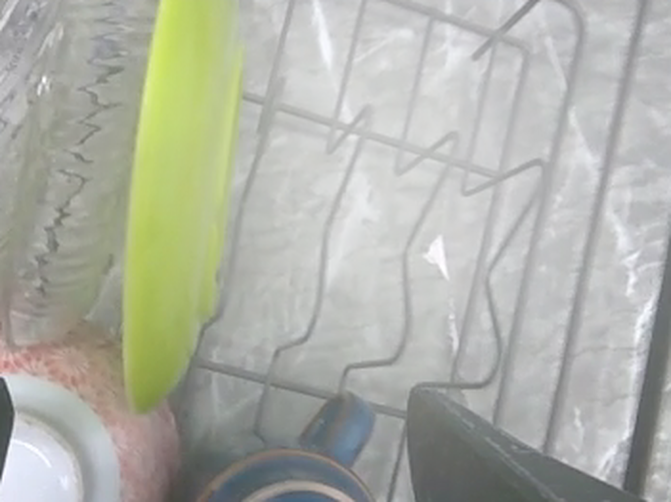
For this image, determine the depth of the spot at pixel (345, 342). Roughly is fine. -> roughly 33cm
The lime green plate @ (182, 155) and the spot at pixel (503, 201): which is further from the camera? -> the spot at pixel (503, 201)
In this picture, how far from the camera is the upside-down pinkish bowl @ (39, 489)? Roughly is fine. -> roughly 21cm
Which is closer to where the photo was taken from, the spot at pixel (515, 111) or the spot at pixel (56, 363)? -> the spot at pixel (56, 363)
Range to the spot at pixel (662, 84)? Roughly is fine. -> roughly 39cm
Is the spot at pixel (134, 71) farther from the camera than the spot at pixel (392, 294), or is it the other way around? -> the spot at pixel (392, 294)
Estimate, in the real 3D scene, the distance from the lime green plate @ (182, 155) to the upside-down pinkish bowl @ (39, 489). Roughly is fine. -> roughly 11cm
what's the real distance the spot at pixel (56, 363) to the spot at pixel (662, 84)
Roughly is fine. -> roughly 32cm
